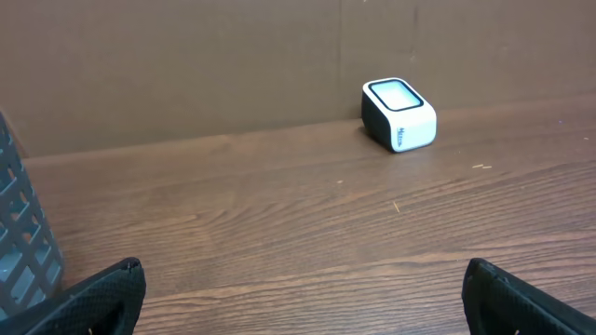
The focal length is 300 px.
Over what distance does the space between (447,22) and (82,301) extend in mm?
671

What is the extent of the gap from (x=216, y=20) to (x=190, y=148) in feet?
0.761

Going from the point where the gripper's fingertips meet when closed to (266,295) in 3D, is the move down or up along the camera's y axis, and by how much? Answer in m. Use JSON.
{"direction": "down", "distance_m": 0.085}

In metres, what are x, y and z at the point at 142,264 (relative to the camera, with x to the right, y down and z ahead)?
(-0.048, 0.029, 0.092)

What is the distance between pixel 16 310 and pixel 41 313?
0.225 metres

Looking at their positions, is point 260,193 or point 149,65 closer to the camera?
point 260,193

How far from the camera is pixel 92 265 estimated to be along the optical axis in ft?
1.081

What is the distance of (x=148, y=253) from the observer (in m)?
0.340

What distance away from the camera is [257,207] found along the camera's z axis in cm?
40.1

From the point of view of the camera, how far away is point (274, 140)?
57.2 centimetres

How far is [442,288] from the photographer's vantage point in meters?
0.276

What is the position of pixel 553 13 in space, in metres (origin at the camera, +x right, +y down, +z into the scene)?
(0.493, -0.301, 0.581)

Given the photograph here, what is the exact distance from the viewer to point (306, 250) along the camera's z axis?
327 mm

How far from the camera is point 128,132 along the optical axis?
23.85 inches

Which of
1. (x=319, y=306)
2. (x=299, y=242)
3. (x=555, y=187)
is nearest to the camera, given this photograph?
(x=319, y=306)

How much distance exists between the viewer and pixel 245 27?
53.2cm

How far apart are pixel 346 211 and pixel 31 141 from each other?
0.640m

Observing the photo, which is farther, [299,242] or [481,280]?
[299,242]

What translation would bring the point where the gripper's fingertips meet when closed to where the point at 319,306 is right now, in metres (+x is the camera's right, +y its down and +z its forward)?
(0.019, 0.090, 0.174)

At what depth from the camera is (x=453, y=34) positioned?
0.580 meters

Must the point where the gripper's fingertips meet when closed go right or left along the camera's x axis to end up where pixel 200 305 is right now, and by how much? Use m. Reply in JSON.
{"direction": "left", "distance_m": 0.090}

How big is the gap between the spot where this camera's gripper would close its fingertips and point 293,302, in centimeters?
19.9

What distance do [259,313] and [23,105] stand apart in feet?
2.017

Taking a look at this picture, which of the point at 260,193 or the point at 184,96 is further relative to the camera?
the point at 184,96

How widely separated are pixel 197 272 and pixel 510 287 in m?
0.298

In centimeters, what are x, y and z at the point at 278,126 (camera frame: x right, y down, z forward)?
(-4.3, -8.8, 63.3)

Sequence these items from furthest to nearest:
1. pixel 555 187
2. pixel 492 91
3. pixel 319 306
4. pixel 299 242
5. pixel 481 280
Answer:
pixel 492 91
pixel 555 187
pixel 299 242
pixel 319 306
pixel 481 280
